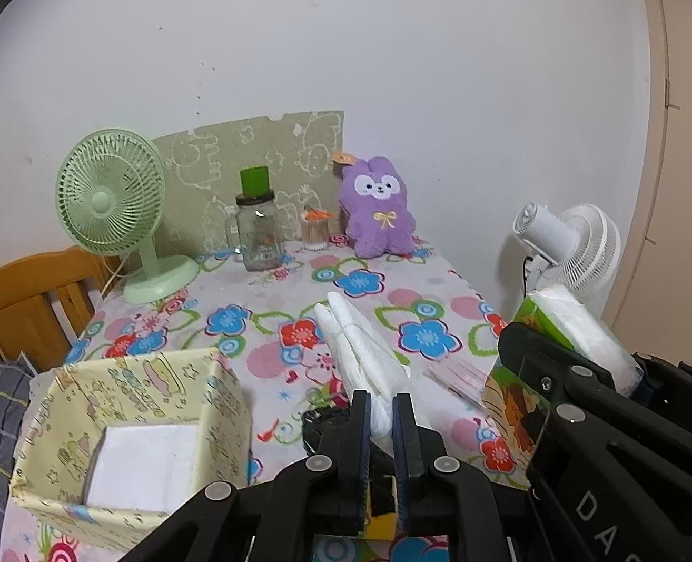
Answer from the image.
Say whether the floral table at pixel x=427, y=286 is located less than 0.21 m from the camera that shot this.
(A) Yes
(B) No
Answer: B
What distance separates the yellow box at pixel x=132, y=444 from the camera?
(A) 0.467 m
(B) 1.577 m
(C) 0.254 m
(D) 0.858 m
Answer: C
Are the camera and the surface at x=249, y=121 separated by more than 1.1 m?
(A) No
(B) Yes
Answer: A
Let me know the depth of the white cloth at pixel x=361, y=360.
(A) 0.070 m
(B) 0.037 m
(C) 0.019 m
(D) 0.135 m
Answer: D
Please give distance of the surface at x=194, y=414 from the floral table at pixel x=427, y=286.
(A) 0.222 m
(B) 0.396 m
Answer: B
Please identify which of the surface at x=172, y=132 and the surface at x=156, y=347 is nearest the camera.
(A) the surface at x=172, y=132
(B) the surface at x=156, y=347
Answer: B
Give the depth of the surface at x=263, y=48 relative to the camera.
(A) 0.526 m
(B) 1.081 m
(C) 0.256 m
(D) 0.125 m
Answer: A
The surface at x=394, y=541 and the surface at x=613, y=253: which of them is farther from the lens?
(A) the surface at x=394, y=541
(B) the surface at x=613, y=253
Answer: B
